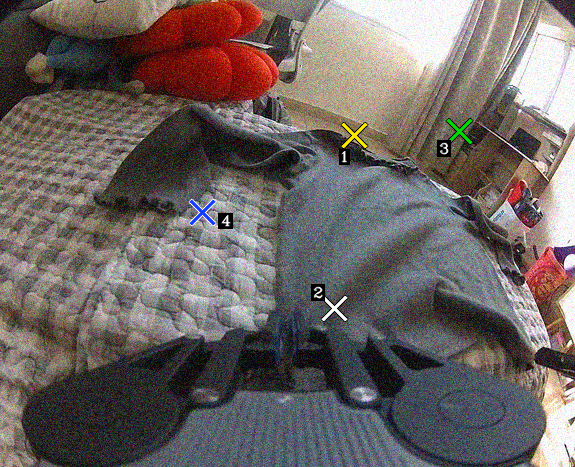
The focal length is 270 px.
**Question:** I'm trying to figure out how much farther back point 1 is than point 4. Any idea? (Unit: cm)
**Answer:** ~187 cm

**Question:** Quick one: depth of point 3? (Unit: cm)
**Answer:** ~186 cm

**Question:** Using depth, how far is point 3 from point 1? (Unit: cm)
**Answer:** ~101 cm

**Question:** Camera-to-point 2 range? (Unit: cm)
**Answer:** ~18 cm

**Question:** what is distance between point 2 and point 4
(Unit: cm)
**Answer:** ~13 cm

